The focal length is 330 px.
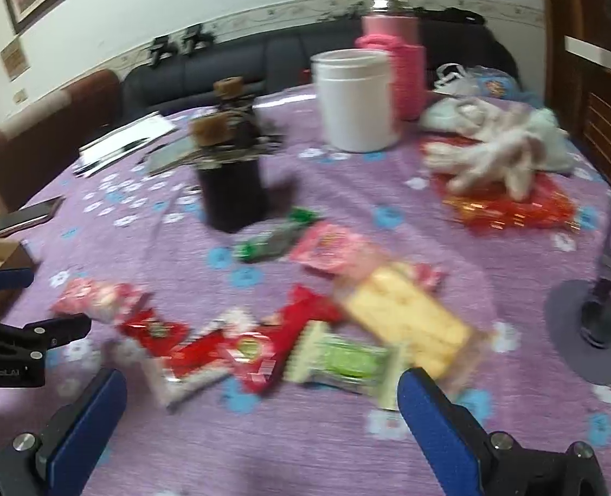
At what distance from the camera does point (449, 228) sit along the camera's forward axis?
228 millimetres

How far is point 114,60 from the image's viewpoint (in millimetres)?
1483

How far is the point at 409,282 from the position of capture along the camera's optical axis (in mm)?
171

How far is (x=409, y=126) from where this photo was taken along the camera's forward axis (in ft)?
1.26

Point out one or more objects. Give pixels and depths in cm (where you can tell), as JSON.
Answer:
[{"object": "green-white packet", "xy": [347, 361], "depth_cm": 14.9}, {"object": "pink bottle", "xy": [395, 60]}, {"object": "yellow cracker pack", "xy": [405, 315], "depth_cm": 16.0}]

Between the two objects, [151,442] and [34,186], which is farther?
[34,186]

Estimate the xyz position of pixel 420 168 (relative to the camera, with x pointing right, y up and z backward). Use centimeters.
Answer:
(11.5, 8.0, -31.0)

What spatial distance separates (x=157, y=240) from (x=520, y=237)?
0.30 m

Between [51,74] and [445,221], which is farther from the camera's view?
[51,74]

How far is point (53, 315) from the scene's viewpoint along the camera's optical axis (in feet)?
0.74

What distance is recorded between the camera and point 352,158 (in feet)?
1.12

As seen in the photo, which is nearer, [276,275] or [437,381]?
[437,381]

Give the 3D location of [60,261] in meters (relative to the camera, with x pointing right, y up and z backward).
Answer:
(-0.262, -0.010, -0.287)

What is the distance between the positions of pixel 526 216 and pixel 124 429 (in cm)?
30.6

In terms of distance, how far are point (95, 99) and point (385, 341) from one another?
1876 millimetres

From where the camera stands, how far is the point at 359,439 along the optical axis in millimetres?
136

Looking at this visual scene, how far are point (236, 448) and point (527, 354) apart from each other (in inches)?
6.51

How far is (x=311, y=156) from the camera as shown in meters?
0.36
